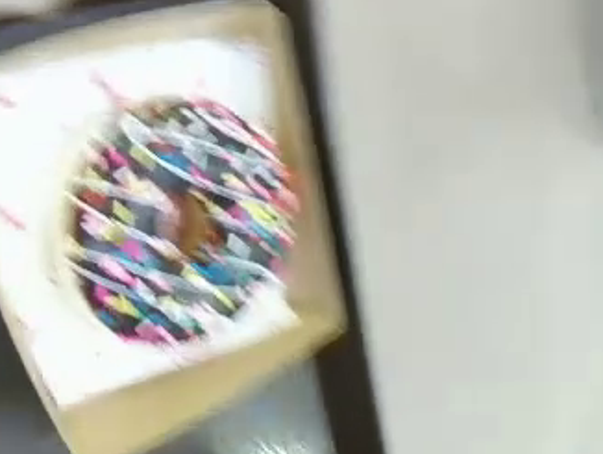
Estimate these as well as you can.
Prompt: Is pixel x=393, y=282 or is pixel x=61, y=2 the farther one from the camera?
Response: pixel x=393, y=282

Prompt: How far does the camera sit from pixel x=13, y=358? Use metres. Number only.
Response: 0.241

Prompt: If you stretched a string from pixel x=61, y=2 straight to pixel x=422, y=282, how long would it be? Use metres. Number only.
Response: 0.247

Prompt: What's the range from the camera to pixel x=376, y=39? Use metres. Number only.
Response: 0.342

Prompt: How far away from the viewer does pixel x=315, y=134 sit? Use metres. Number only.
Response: 0.294

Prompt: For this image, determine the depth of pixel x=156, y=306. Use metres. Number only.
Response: 0.232

